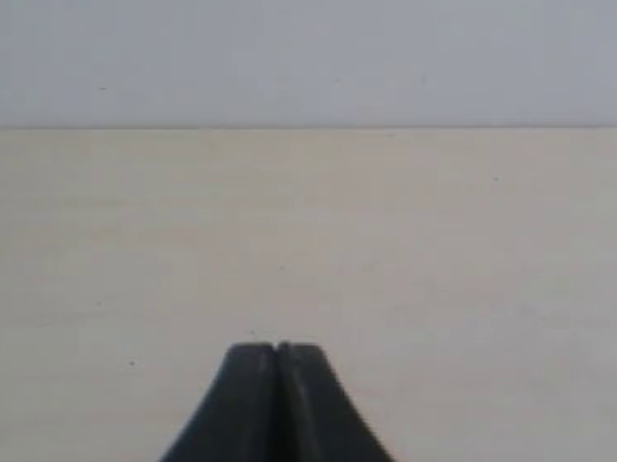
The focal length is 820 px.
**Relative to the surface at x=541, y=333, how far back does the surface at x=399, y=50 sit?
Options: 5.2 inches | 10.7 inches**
5.2 inches

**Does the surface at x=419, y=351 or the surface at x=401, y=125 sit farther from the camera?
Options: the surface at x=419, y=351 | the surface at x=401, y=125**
the surface at x=401, y=125

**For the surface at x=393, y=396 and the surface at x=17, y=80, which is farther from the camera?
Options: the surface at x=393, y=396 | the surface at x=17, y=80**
the surface at x=17, y=80

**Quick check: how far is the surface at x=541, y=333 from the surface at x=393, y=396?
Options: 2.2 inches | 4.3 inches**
4.3 inches

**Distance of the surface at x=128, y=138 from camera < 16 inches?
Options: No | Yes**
No

